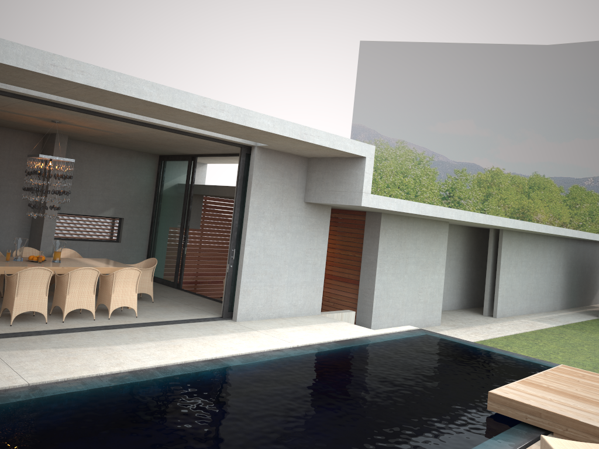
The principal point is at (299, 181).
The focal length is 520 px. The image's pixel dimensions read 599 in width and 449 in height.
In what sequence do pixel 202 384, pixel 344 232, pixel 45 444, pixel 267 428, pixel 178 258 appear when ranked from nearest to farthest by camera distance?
1. pixel 45 444
2. pixel 267 428
3. pixel 202 384
4. pixel 178 258
5. pixel 344 232

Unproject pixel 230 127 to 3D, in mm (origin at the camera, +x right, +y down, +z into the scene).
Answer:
(-1060, -817, 7904)

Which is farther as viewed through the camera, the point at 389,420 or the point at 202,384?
the point at 202,384

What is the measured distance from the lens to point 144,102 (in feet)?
21.7

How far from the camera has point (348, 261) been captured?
13.4 metres

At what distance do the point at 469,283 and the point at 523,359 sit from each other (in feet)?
34.3

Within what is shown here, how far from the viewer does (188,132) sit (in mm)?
8867

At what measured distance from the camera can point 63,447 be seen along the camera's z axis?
4.13 m

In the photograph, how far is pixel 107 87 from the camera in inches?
240

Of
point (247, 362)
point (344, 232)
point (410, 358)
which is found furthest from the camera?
point (344, 232)

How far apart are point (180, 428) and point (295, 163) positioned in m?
6.38

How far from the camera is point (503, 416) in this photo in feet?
19.4

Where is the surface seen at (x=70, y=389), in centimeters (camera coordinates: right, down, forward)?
(-238, 216, 538)

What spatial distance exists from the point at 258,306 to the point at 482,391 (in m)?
4.43

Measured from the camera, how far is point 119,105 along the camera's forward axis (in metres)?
7.01

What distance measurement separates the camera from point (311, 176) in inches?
416

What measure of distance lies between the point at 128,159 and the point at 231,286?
5193 millimetres

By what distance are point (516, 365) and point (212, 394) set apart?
5.34m

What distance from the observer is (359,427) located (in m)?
5.16

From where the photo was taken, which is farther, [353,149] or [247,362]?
[353,149]

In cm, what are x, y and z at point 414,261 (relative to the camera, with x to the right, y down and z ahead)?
(304, 213, 1365)

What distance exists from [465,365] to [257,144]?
518 cm

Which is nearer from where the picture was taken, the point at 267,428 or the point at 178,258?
the point at 267,428
